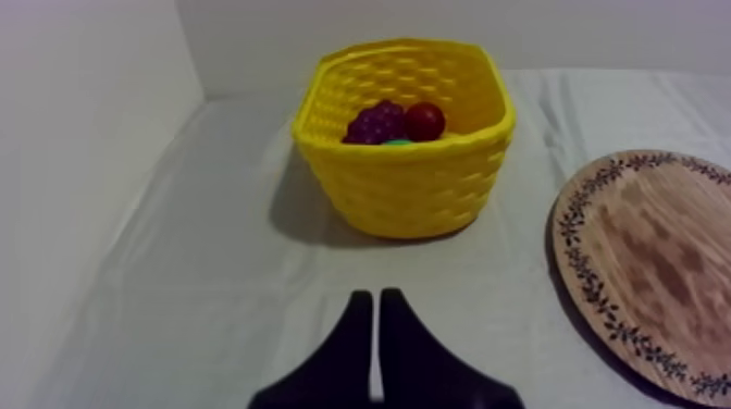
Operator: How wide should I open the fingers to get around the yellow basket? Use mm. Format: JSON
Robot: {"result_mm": 183}
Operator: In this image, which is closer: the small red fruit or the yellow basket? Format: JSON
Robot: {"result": "yellow basket"}
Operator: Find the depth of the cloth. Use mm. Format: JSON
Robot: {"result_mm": 406}
